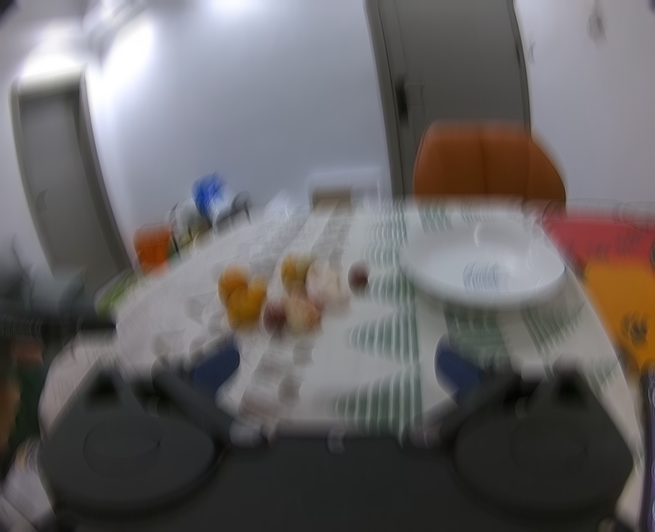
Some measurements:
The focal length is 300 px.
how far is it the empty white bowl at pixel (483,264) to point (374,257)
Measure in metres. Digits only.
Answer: 0.153
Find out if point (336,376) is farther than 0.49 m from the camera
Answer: No.
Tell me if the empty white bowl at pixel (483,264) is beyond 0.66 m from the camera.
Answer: No.
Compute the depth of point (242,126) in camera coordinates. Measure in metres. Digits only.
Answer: 1.825
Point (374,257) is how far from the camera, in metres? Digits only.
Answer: 0.432
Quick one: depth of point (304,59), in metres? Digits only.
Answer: 1.531
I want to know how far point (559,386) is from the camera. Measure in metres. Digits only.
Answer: 0.065
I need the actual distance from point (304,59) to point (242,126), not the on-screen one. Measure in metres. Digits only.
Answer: 0.612
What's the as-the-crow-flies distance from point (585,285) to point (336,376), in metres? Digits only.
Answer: 0.334
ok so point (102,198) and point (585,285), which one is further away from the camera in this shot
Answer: point (102,198)
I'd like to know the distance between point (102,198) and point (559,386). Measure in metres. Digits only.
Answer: 3.045
